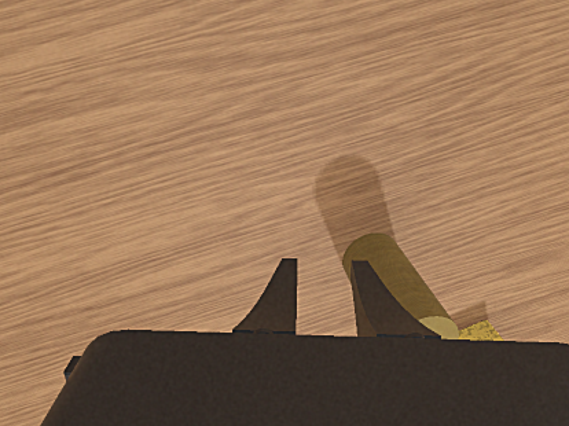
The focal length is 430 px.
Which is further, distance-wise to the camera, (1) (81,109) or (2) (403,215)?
(2) (403,215)

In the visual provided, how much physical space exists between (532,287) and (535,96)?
6.93 inches

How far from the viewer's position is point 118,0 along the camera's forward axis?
0.210 m

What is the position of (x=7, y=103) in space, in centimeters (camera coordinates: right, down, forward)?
(-14.1, -5.6, 22.4)

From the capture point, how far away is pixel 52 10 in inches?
8.15

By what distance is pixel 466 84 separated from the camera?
0.264 meters

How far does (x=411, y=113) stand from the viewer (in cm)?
26.7

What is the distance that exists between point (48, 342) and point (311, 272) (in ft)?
0.617

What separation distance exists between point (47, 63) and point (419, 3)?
0.649ft

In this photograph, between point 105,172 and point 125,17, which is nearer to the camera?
point 125,17

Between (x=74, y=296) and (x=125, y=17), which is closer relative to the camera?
(x=125, y=17)

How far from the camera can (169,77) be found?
0.231m

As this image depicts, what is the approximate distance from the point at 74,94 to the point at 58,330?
16.6 centimetres

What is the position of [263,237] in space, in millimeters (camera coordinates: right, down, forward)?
(-14, 16, 293)

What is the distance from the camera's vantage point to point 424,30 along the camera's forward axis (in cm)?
24.3

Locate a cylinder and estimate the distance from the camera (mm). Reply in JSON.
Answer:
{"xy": [402, 281], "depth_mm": 261}

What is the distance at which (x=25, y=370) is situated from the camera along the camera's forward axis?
0.312 m

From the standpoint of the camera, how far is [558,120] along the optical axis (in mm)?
290
